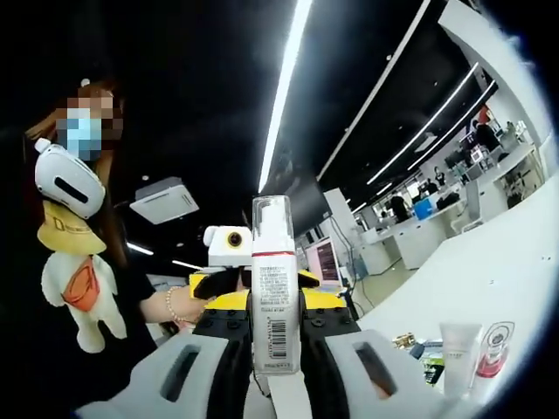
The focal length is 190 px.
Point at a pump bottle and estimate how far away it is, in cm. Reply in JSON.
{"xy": [274, 296], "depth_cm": 9.9}
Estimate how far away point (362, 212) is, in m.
5.423
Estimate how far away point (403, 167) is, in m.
4.717
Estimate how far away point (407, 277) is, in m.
2.224
